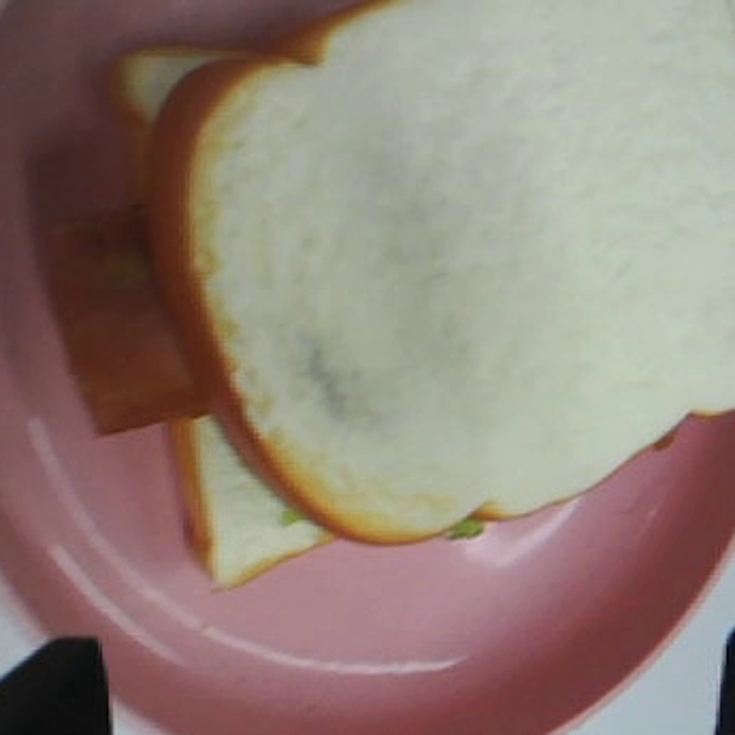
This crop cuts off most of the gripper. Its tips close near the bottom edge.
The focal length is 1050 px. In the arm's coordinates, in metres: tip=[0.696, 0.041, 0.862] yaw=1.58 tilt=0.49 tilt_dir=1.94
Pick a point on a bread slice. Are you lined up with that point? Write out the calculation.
Bread slice: at (469, 248)
Where the gripper would land: (146, 472)
Offset right in the image: about 0.047 m
Offset up in the image: about 0.050 m
Image right, in the arm's axes = (cos(yaw), sin(yaw)) = (cos(1.58), sin(1.58)) = (-0.009, 1.000)
Image up, in the arm's axes = (-sin(yaw), cos(yaw)) = (-1.000, -0.009)
Move = offset right * image right + offset up * image up = 0.047 * (-0.009, 1.000) + 0.050 * (-1.000, -0.009) = (-0.050, 0.047) m
Target = tip + move = (0.696, 0.041) + (-0.050, 0.047) = (0.646, 0.088) m
Distance to move = sqrt((-0.050)^2 + 0.047^2) = 0.069 m
Lined up (within 0.02 m)? 0.069 >= 0.02, so no
